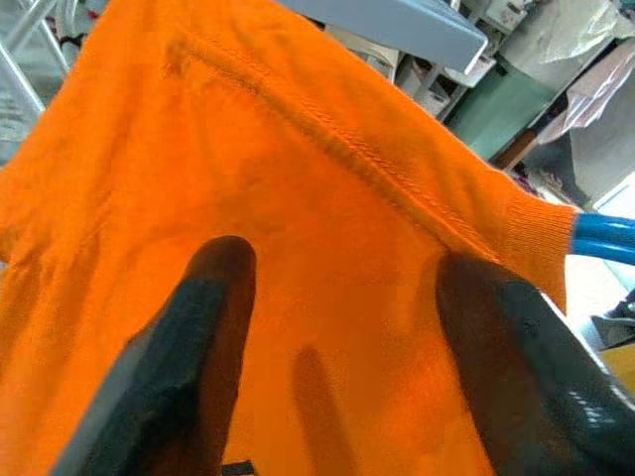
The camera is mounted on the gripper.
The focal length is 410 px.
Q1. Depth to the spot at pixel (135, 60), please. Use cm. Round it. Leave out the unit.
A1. 13

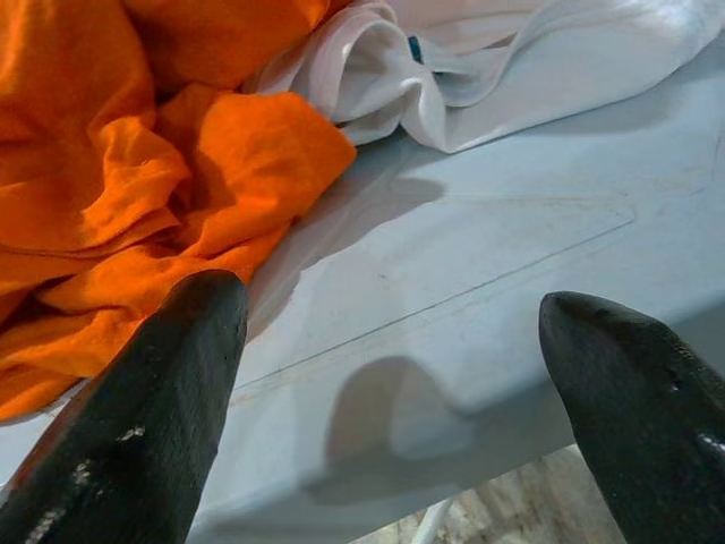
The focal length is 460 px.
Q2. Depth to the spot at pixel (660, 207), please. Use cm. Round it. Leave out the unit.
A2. 14

